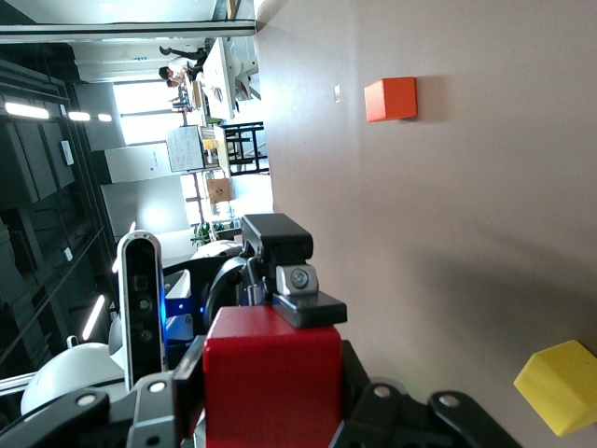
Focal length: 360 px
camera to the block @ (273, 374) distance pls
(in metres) 0.136 meters
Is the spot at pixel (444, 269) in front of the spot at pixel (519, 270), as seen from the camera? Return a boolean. false
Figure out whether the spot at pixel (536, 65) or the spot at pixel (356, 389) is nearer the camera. the spot at pixel (356, 389)
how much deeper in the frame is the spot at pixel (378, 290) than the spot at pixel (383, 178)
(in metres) 0.091 meters
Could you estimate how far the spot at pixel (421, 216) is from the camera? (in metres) 0.490 meters
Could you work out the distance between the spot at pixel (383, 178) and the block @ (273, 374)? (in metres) 0.471 meters
